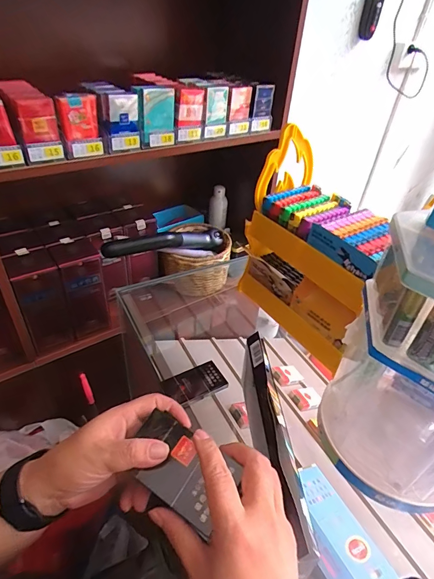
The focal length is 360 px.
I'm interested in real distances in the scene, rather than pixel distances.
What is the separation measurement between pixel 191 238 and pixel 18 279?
0.45m

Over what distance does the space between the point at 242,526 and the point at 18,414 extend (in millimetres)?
815

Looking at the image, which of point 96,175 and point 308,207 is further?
point 96,175

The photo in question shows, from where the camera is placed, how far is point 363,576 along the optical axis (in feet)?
1.86

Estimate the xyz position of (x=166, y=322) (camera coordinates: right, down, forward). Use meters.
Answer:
(-0.143, 0.095, 1.028)

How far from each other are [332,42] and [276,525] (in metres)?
1.45

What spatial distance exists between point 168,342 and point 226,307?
0.842 ft

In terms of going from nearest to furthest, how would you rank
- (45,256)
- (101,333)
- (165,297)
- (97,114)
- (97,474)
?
(97,474) → (97,114) → (45,256) → (101,333) → (165,297)

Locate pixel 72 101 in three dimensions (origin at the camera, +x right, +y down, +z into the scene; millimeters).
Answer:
(-251, -328, 627)

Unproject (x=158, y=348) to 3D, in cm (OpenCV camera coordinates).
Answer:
(-17.4, 17.6, 107.4)

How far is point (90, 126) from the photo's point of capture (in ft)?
2.20

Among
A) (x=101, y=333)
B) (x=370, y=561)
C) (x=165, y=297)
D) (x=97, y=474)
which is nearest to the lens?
(x=97, y=474)

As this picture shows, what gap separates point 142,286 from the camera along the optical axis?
805mm

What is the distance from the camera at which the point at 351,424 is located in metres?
0.53

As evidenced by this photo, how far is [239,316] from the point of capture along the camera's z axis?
1282 mm

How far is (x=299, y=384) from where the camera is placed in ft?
3.30

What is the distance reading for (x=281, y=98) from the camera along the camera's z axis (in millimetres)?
866

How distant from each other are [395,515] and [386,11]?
1544 millimetres

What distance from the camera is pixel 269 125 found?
883 mm

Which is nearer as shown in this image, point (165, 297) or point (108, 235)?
point (108, 235)

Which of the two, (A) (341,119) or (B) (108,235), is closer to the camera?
(B) (108,235)

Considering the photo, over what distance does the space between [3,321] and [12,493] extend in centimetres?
55.8

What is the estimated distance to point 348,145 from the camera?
5.393ft
